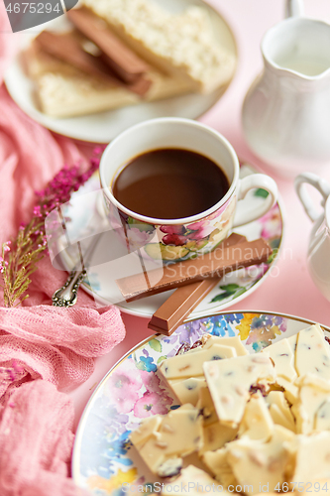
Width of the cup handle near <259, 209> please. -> about 2.5 centimetres
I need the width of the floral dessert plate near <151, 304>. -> about 14.0 centimetres
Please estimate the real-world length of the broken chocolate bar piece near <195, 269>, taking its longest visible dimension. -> about 10.1 centimetres
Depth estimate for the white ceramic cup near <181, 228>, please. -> about 41.0 centimetres
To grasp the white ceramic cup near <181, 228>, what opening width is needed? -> about 9.0 centimetres
